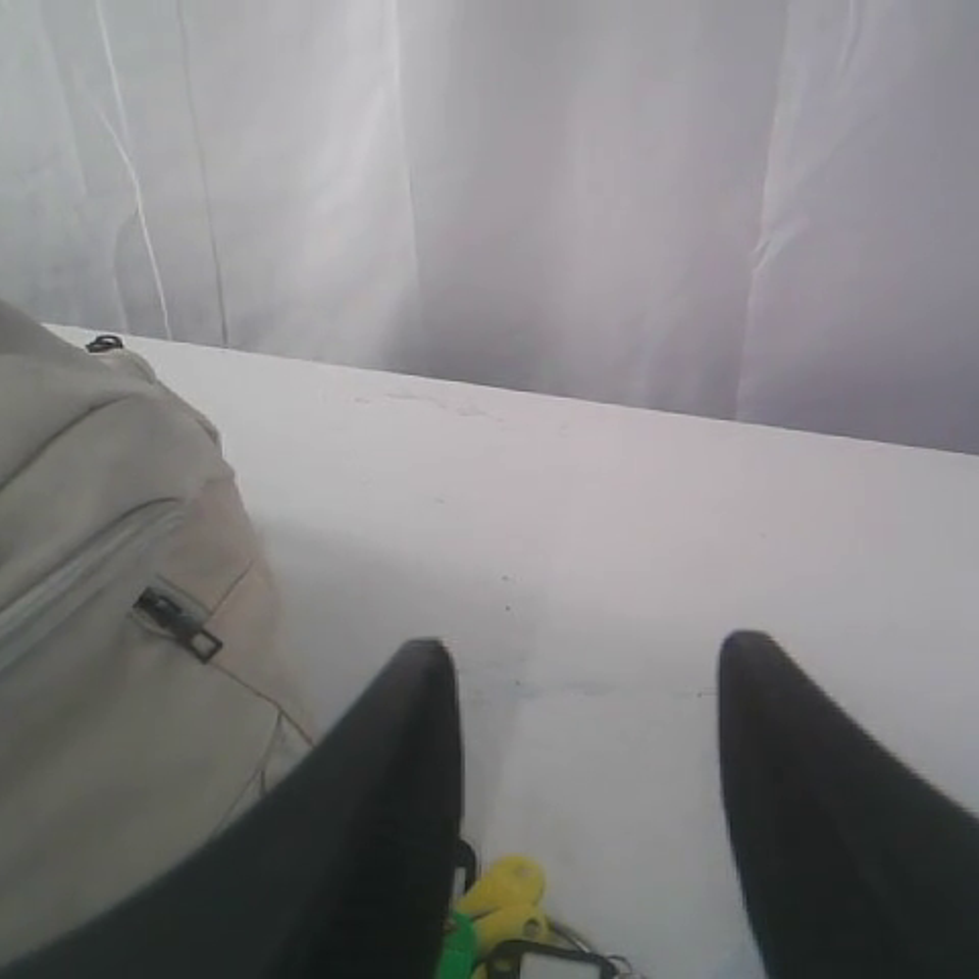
**Question:** How far the fingers are from the tags at (500, 906)?
**Answer:** About 29.7 cm.

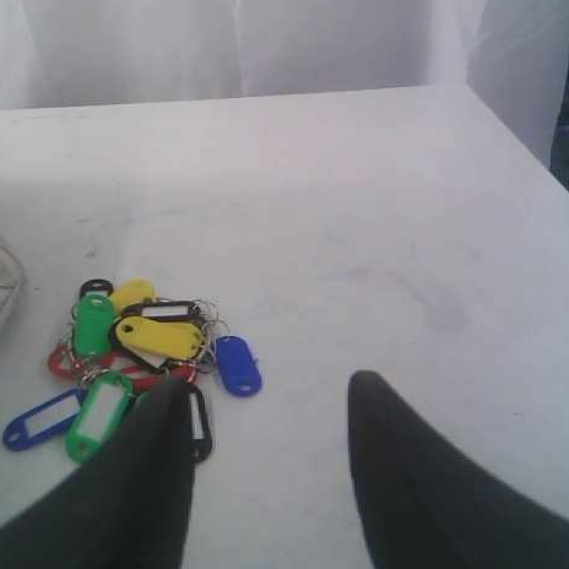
**Question:** How far the fingers are from the key tags at (130, 361)?
**Answer:** About 23.7 cm.

